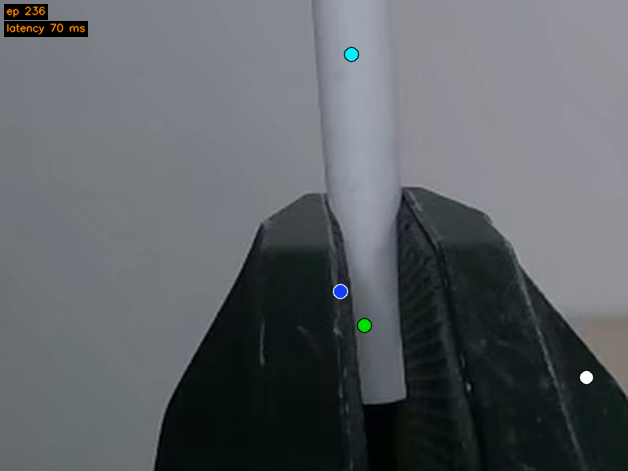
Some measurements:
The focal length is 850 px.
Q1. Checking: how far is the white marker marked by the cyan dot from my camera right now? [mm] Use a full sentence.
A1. The distance between the lens and the white marker marked by the cyan dot is 89 millimetres.

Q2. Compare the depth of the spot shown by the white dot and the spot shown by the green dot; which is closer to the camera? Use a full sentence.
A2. Between the spot shown by the white dot and the spot shown by the green dot, the lens is nearest to the spot shown by the white dot.

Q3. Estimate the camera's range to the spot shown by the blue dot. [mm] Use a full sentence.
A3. From the lens, the spot shown by the blue dot is about 74 millimetres away.

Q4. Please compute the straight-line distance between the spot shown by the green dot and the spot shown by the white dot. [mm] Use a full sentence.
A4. The distance of the spot shown by the green dot from the spot shown by the white dot is about 29 millimetres.

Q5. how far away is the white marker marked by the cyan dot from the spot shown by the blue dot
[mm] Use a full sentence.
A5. The vector from the spot shown by the blue dot to the white marker marked by the cyan dot has a length of 28 millimetres.

